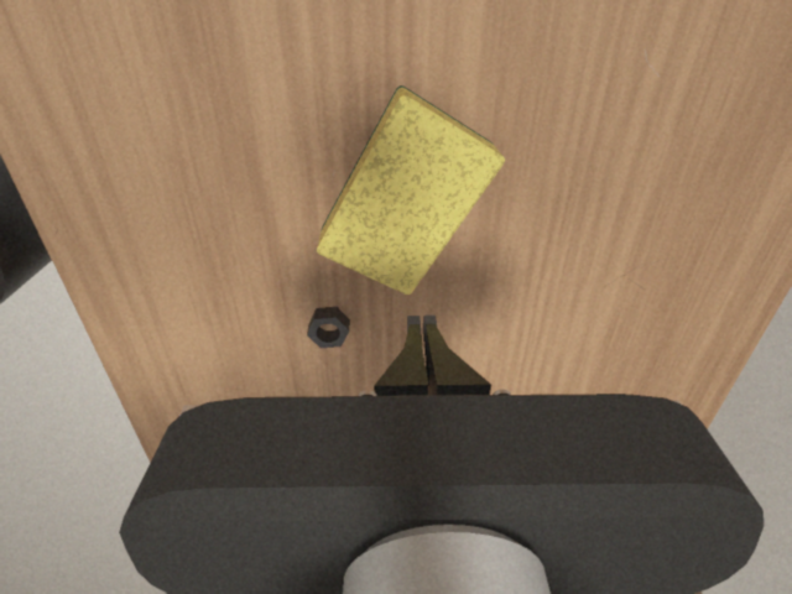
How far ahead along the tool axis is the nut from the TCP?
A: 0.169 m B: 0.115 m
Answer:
B
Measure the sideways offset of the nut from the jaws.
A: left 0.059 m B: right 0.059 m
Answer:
A
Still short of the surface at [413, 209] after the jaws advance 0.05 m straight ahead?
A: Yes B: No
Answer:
A
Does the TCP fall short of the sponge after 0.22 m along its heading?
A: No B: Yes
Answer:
A
